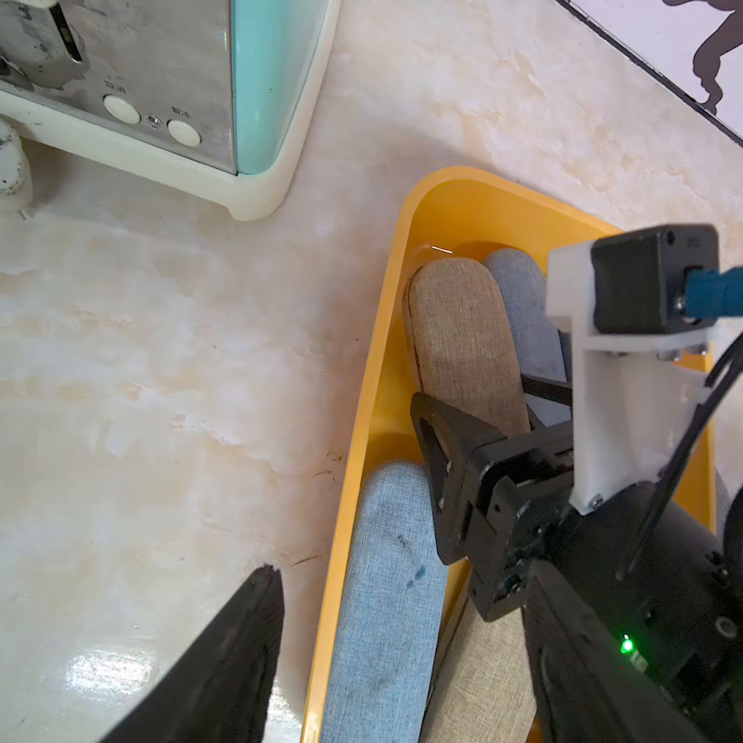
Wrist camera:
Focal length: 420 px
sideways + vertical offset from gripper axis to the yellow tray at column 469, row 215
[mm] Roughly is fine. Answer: Move 48 mm to the right and 44 mm up.
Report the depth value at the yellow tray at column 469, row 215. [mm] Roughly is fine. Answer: Roughly 268 mm.
